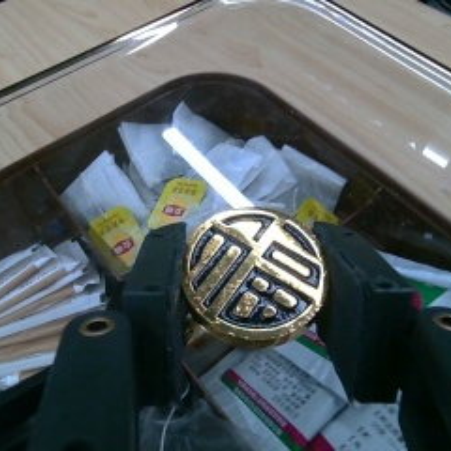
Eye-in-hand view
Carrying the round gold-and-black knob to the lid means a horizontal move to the right in the frame.
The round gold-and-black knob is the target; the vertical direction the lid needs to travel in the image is down.
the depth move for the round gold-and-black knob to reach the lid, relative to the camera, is farther
